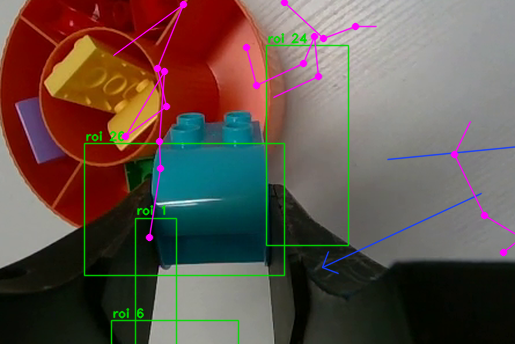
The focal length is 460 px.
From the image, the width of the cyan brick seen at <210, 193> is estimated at 3.3 cm.
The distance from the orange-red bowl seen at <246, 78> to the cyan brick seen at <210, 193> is 16.2 cm.
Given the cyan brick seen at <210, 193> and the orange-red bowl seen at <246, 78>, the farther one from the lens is the orange-red bowl.
